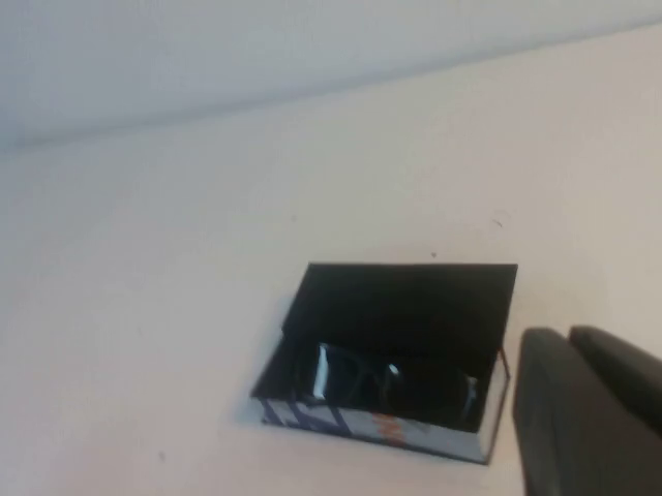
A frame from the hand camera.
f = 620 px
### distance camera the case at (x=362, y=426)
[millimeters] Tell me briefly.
That's 412 mm.

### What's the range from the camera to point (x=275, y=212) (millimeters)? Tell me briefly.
It's roughly 662 mm from the lens.

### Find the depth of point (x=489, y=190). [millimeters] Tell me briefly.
It's about 569 mm away.

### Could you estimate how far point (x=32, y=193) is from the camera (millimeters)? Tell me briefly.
905 mm from the camera.

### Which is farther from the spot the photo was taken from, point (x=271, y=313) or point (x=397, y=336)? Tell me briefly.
Looks like point (x=271, y=313).

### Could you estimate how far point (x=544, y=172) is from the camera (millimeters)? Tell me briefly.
About 562 mm from the camera.

